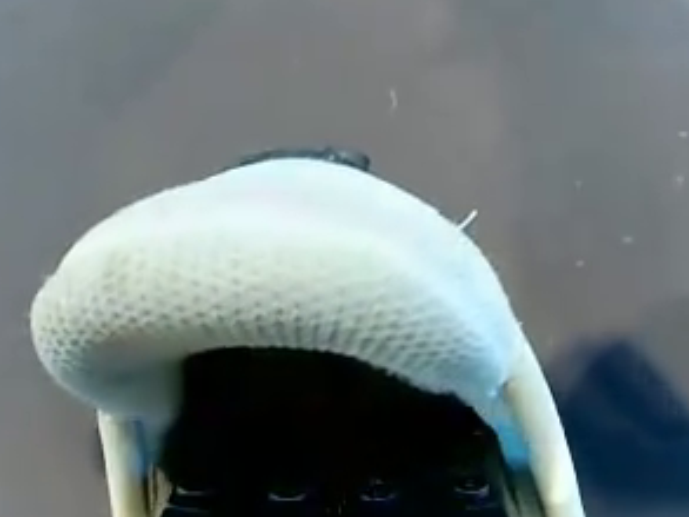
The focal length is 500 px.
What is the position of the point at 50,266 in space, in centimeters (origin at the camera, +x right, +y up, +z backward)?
(-10.4, -0.7, -15.5)

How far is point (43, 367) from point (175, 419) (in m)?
0.10

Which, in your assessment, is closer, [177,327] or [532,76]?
[177,327]

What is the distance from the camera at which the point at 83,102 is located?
0.17 meters

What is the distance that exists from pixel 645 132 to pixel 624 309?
0.07 m

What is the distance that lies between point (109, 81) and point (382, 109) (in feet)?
0.34

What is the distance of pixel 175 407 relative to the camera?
0.08 metres

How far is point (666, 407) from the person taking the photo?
144 millimetres

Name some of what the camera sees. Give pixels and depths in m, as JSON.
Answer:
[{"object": "shoe", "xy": [271, 287], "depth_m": 0.054}]

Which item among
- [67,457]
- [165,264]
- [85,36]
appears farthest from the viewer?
[85,36]

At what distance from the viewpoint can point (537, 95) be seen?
162 millimetres

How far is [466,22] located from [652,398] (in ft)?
0.50

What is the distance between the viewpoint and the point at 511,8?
0.549ft

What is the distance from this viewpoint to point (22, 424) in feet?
0.48

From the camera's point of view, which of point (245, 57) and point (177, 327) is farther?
point (245, 57)

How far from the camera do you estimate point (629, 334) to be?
0.15 m

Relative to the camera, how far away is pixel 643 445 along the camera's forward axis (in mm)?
143

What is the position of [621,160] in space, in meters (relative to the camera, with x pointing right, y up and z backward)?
(0.100, 0.031, -0.157)
